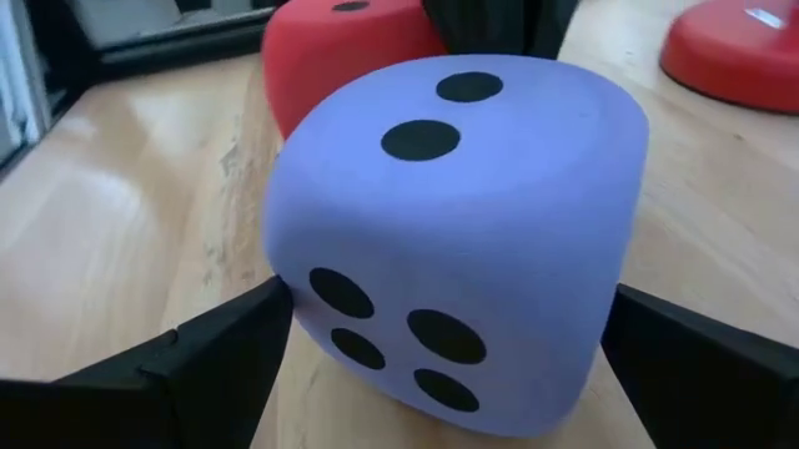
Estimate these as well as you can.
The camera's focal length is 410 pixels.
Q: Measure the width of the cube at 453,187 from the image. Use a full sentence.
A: In reality, the cube at 453,187 is 7.1 cm wide.
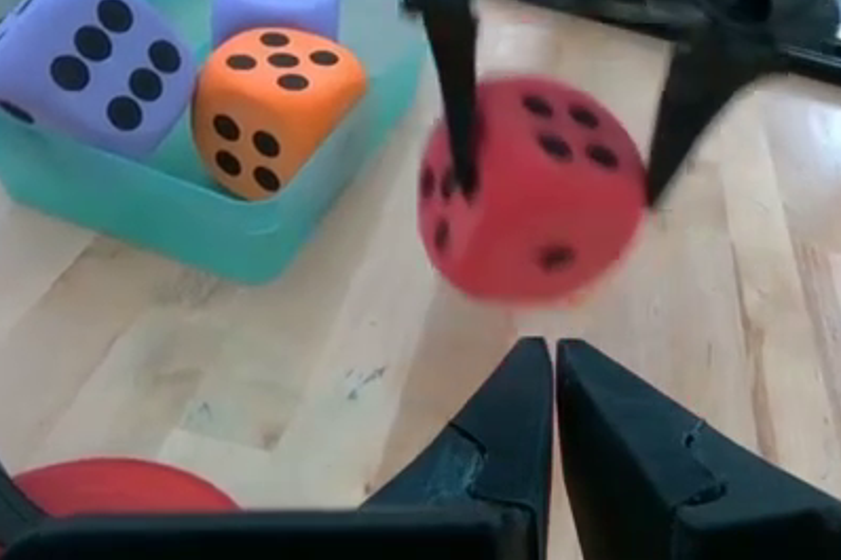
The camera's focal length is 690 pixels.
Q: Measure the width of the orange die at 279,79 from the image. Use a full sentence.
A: In reality, the orange die at 279,79 is 9.9 cm wide.
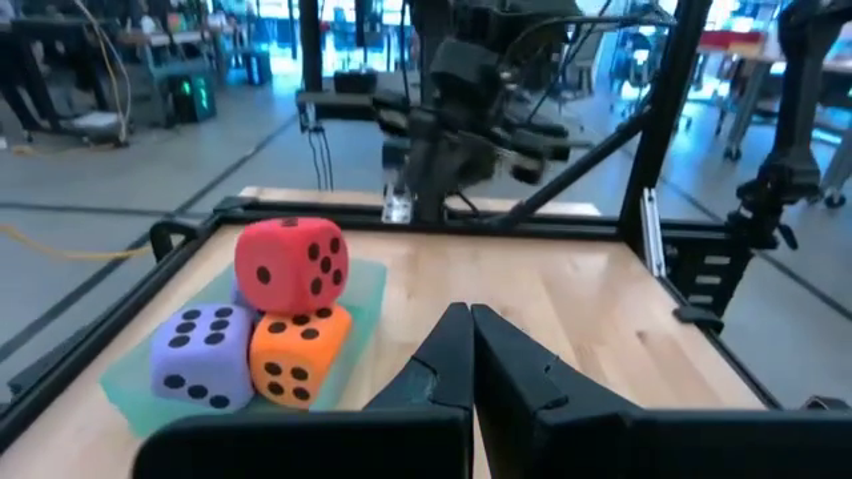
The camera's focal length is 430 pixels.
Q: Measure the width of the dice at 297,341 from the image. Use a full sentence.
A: In reality, the dice at 297,341 is 7.6 cm wide.
